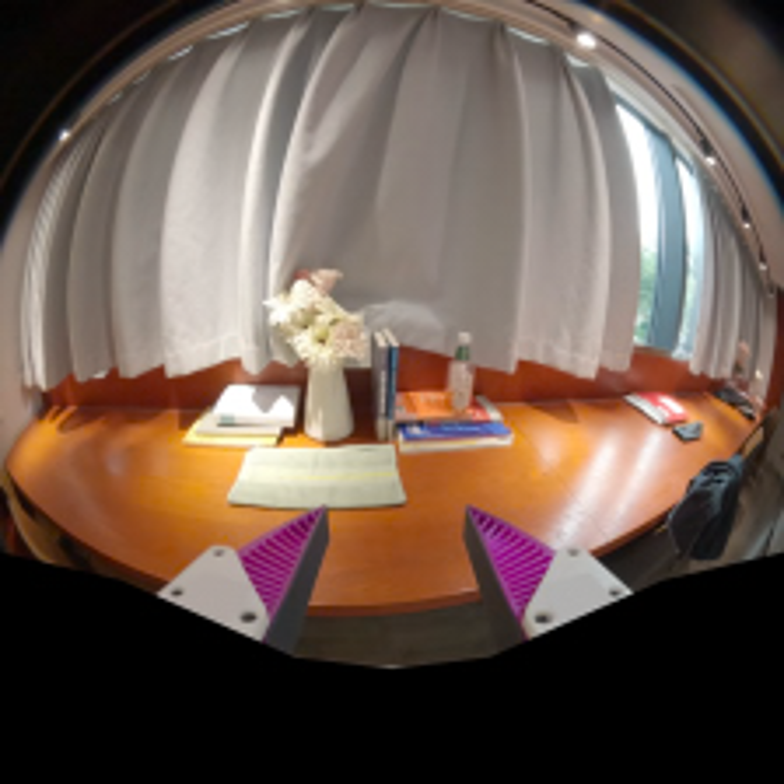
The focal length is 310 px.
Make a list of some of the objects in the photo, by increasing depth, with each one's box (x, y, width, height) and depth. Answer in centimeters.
white flower bouquet: [266, 270, 102, 101], 60.8 cm
striped cloth placemat: [228, 444, 178, 64], 62.0 cm
white flower vase: [304, 364, 50, 77], 71.7 cm
white book: [214, 385, 87, 42], 74.0 cm
clear plastic bottle: [448, 332, 28, 81], 74.4 cm
blue book: [399, 420, 112, 21], 76.8 cm
orange book: [396, 388, 108, 36], 82.2 cm

